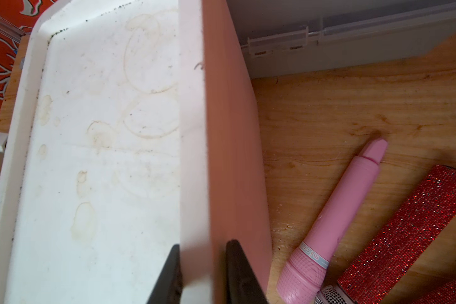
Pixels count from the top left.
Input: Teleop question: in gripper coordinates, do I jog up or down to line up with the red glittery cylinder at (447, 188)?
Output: Down
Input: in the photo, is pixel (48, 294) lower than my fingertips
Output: Yes
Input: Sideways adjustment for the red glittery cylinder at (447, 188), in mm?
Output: Right: 272 millimetres
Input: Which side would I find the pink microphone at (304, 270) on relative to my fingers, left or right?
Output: Right
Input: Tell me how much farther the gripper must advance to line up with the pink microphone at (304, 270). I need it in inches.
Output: 4.1 inches
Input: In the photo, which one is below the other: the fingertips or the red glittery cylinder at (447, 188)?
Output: The fingertips
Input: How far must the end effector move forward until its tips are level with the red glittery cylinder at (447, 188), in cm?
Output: 12.8 centimetres
